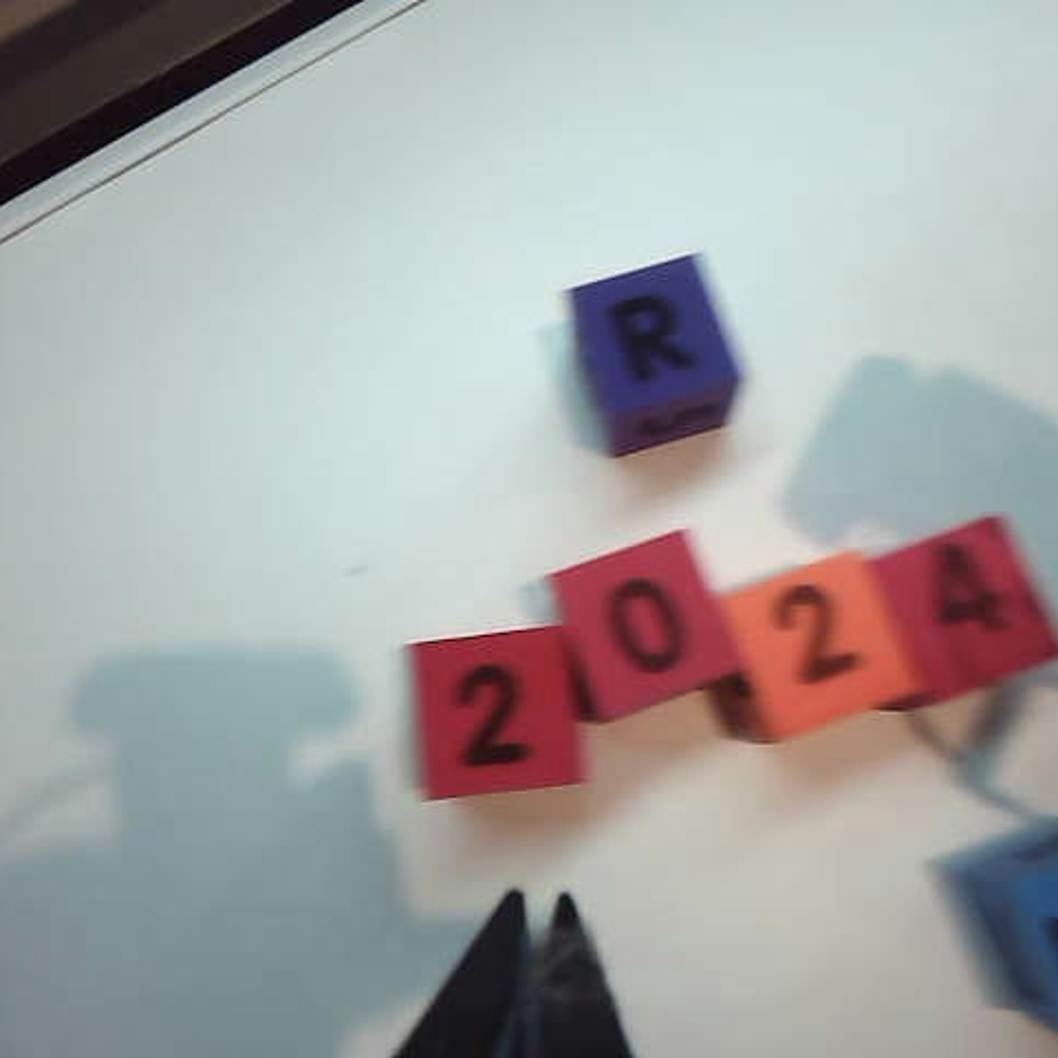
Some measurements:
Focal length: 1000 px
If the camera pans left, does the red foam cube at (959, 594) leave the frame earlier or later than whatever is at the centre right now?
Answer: earlier
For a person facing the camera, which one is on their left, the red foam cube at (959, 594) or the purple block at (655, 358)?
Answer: the red foam cube
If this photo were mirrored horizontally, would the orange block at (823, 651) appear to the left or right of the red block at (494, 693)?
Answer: left
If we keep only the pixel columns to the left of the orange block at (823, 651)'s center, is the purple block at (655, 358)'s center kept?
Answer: yes
